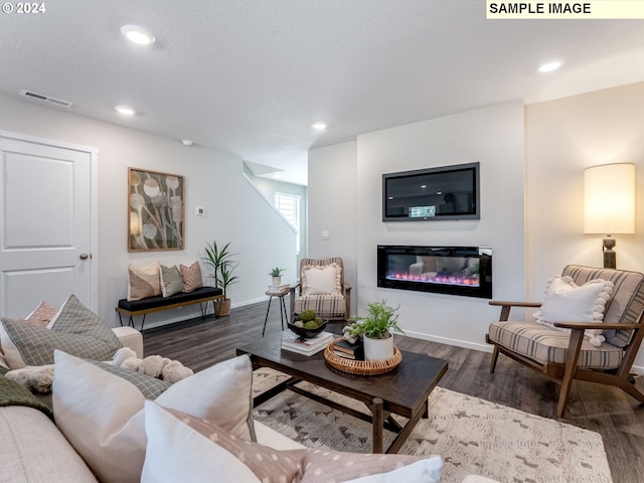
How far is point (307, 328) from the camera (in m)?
2.008
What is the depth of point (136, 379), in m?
0.781
